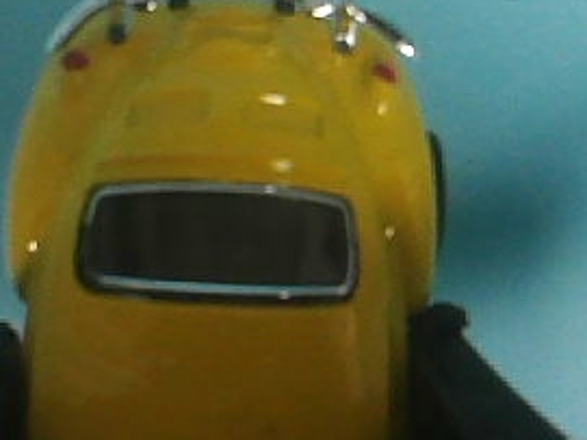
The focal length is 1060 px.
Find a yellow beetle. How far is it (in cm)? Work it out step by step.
Pixel: (230, 191)
Opposite edges: (26, 347), (403, 348)
Size in pixels = √((403 − 26)² + (348 − 347)²) = 377 px
True size ≈ 3.7 cm
Depth = focal length × true size / size in pixels = 1060 × 3.7 / 377 = 10.4 cm
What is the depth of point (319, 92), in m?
0.110
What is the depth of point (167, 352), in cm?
9.7
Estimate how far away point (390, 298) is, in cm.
10.7
